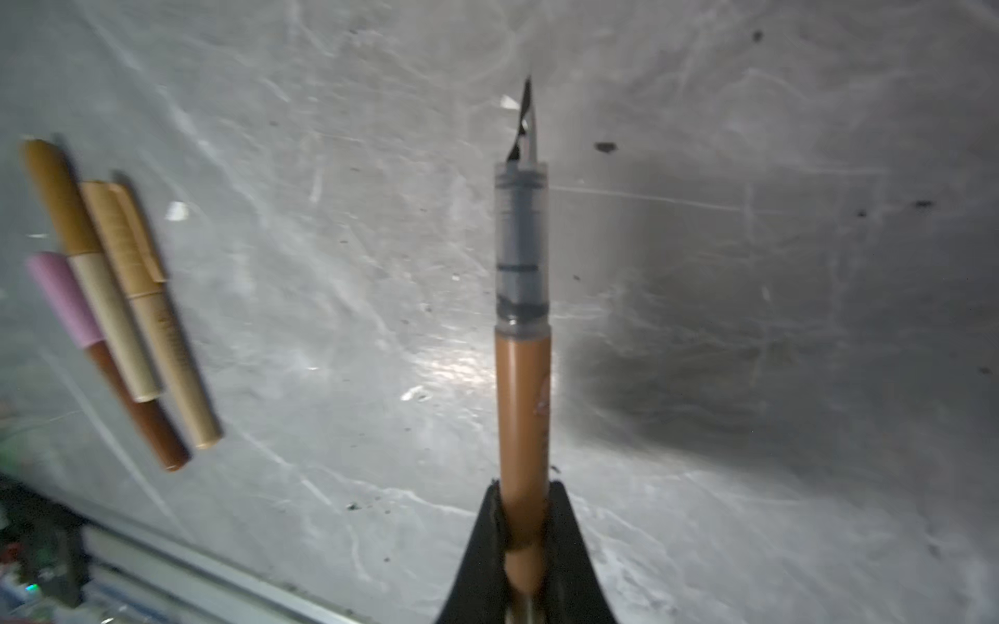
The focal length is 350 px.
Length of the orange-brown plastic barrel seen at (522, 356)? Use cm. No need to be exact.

About 5 cm.

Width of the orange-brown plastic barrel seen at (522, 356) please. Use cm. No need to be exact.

About 1 cm.

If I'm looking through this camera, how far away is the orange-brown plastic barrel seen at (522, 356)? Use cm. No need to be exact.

About 7 cm.

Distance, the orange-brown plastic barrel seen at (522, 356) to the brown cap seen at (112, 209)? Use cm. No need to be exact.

About 23 cm.

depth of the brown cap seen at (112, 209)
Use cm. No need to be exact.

About 17 cm.

